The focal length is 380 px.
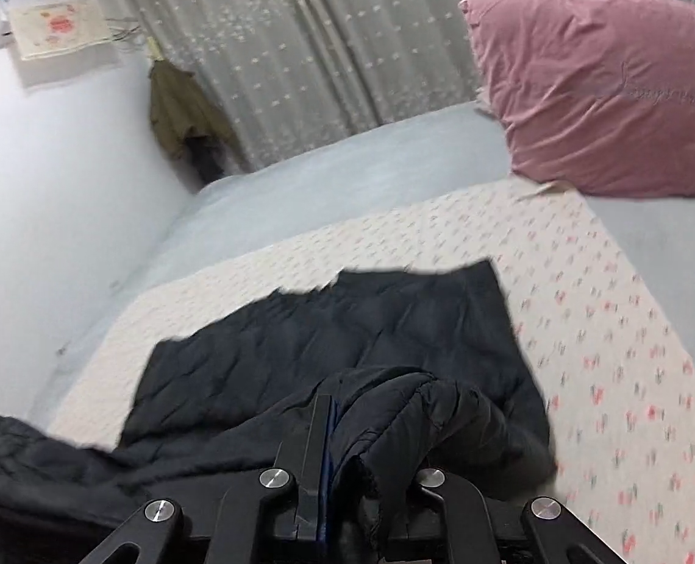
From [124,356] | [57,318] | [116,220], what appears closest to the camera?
[124,356]

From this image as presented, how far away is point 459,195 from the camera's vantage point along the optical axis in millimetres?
696

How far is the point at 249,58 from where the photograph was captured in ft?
7.682

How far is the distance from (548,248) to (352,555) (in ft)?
1.672

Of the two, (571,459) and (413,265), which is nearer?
(571,459)

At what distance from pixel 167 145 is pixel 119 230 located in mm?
809

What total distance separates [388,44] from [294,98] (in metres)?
0.789

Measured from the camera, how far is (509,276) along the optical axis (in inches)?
18.22

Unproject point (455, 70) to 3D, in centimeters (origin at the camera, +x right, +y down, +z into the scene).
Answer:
(76.3, -152.8, 230.6)

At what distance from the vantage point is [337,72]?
2.372 metres

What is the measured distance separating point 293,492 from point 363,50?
277.7cm

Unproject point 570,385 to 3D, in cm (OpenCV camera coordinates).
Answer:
(20.9, 9.4, 29.6)

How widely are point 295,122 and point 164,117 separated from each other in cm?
98.7

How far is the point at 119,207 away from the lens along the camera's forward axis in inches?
80.88

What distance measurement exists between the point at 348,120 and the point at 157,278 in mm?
2024

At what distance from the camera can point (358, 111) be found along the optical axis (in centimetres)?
253.5

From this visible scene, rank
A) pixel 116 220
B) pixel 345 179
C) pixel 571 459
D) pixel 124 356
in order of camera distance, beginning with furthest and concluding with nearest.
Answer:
pixel 116 220 → pixel 345 179 → pixel 124 356 → pixel 571 459

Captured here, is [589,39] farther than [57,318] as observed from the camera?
No

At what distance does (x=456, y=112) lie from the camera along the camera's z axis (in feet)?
4.210

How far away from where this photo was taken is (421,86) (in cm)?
240.0

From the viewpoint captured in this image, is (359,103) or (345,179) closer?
(345,179)

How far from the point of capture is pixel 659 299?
32.2 centimetres

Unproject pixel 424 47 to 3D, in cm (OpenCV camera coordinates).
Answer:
(52.7, -166.2, 223.2)
